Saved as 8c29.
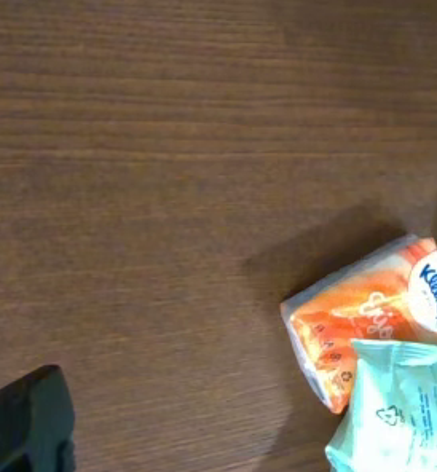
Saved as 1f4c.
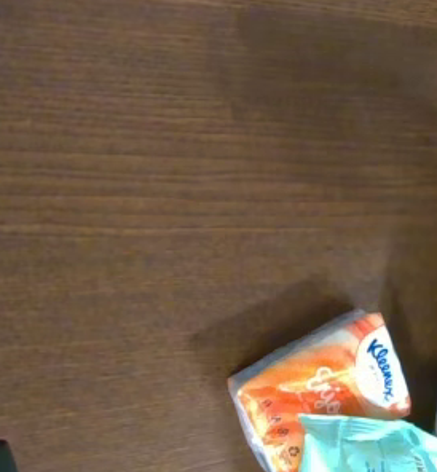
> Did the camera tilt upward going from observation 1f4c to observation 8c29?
No.
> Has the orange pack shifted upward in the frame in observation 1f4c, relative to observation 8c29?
No.
